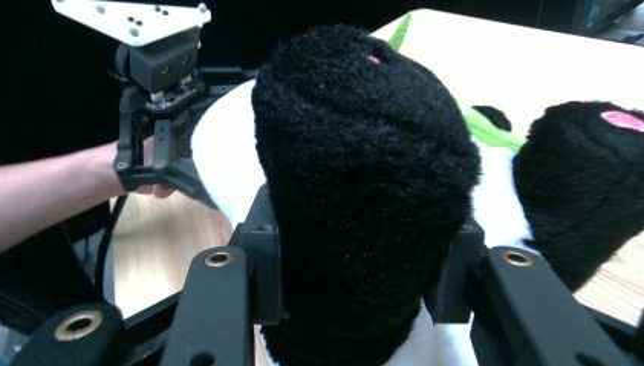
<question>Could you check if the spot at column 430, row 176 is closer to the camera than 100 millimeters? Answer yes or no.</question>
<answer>yes</answer>
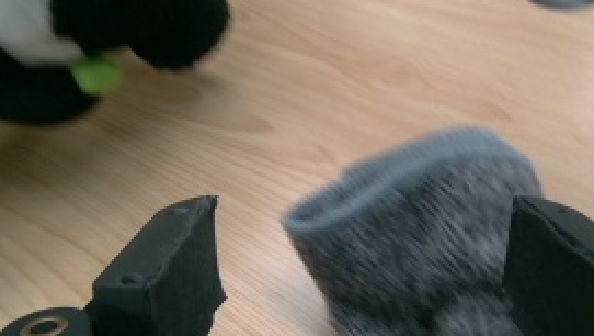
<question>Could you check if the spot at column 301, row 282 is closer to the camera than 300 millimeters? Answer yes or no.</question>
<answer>yes</answer>
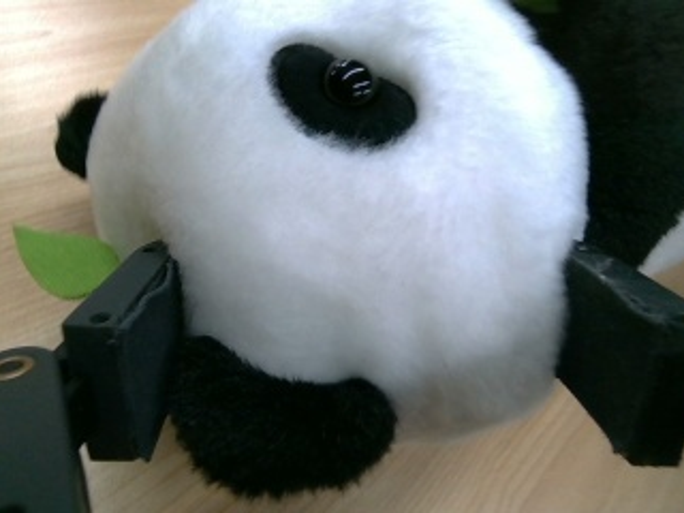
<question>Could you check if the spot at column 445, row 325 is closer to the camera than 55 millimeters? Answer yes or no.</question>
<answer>no</answer>
